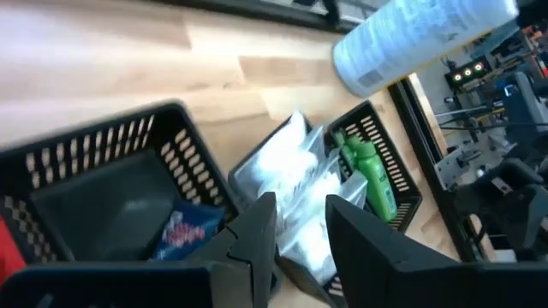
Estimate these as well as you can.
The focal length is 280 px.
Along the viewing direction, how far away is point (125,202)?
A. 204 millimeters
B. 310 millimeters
A
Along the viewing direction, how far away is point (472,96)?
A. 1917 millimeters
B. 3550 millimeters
B
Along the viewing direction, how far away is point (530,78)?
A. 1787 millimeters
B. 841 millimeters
B
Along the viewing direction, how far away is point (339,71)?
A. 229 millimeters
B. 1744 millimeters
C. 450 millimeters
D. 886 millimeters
C
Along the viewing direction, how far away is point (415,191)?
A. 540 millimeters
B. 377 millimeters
B
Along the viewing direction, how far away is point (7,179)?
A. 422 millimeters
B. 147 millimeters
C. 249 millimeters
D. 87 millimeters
B
